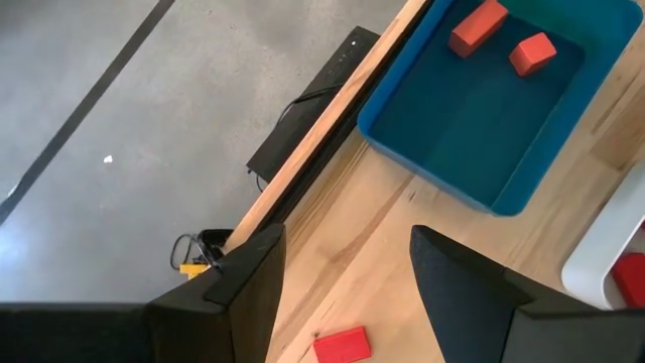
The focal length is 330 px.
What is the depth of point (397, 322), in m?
0.369
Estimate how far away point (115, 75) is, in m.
1.511
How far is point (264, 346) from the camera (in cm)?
8.3
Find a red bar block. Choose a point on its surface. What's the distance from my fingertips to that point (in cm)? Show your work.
Where the fingertips would meet: pixel (355, 241), depth ~ 11.0 cm
Red bar block: pixel (482, 23), depth ~ 37.3 cm
Forward = object depth - fingertip depth = 37.3 - 11.0 = 26.3 cm
Right of the fingertips ~ 17.2 cm
Down from the fingertips ~ -20.5 cm
Distance = sqrt(forward**2 + right**2 + down**2) = sqrt(26.3**2 + 17.2**2 + (-20.5)**2) = 37.5 cm
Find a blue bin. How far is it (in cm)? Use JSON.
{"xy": [471, 122], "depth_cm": 38.9}
